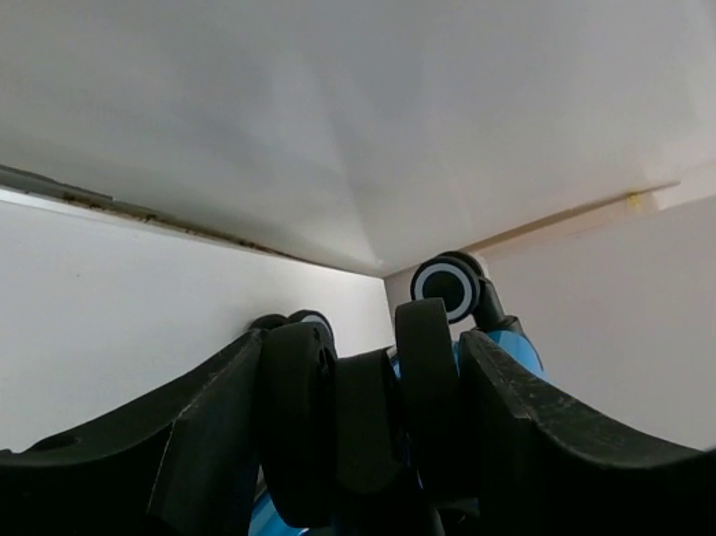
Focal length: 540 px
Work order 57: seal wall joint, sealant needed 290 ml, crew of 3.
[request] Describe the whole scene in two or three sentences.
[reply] Black gripper parts fill the bottom of the view, with some bright blue pieces and round black parts with pale rings behind them. Beyond them, plain white and grey surfaces meet at a corner. A dark, dirty-looking line runs along the seam on the left, and a tan strip runs along the one on the right.
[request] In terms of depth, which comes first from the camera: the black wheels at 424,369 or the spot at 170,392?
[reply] the spot at 170,392
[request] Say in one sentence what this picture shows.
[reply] A black and blue gripper is seen up close in front of pale, mostly bare surfaces that meet at a corner.
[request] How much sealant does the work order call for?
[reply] The work order calls for 290 ml of sealant.
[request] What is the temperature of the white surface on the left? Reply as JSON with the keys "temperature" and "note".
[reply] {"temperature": null, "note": "The photo can't show how warm or cold the surface is."}
